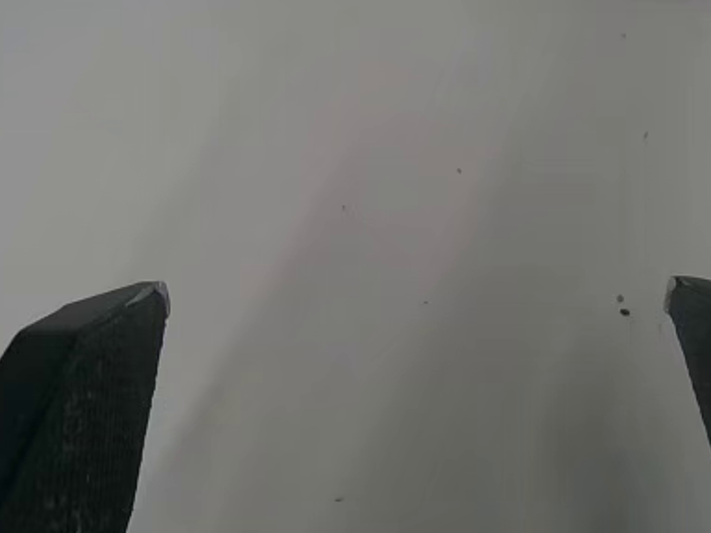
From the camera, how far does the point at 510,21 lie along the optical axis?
0.608ft

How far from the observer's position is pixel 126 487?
0.087 meters

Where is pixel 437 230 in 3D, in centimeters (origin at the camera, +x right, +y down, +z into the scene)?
(1.9, -0.8, 16.5)

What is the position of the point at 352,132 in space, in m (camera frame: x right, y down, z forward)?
(-0.001, -0.033, 0.180)

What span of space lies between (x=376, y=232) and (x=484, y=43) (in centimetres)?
5.9

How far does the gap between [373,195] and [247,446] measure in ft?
0.208

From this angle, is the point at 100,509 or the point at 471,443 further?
the point at 471,443

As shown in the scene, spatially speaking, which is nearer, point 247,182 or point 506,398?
point 506,398

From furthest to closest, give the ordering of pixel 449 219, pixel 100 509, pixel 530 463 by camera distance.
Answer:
1. pixel 449 219
2. pixel 530 463
3. pixel 100 509

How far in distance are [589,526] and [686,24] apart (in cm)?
12.1

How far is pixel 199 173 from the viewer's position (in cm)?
18.4

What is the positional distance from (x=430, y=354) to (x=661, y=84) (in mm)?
85

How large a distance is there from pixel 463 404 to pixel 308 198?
0.061m

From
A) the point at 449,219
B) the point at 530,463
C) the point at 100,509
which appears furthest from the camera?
the point at 449,219

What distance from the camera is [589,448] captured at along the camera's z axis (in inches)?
5.35

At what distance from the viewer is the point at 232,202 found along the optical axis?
0.179m

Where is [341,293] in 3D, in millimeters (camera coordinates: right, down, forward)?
(-3, 6, 164)

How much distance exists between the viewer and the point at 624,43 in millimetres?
177

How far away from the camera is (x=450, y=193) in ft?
0.553

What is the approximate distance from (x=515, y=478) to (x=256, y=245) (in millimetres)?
78

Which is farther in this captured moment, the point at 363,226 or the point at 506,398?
the point at 363,226

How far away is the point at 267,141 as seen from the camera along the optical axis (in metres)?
0.184

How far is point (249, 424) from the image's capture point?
0.509 feet
